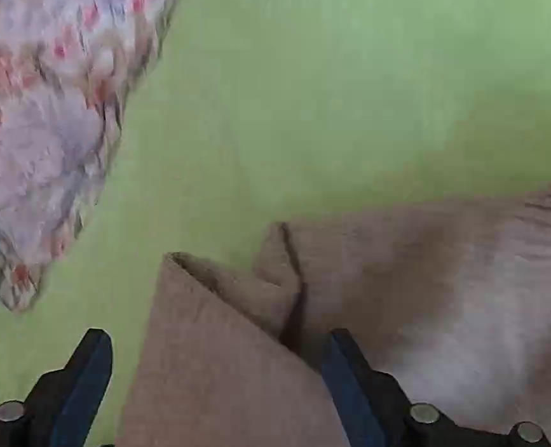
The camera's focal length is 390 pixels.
Quick one: depth of the spot at <263, 17> (inches)? Reply in plain English.
Approximately 9.0in.

What is the true 3D distance from the spot at <277, 7> to the spot at <26, 221> (inches)? Reply in plain English.
approx 14.1in

Roughly how far is the spot at <421, 444> from the spot at <263, 17> in the actual scene (inches)? Reply in plain English.
Around 9.4in.

Which object has the greater depth, the spot at <66, 23> or the spot at <26, 221>? Reply in plain English.
The spot at <26, 221> is further.

What distance is the spot at <271, 20> from the camera at (inches)? Reply in plain English.
I'd say 8.8in.

does the spot at <277, 7> sit further than 20in away from the lens
No

The spot at <181, 46> nearer to the lens than the spot at <421, 444>?
No

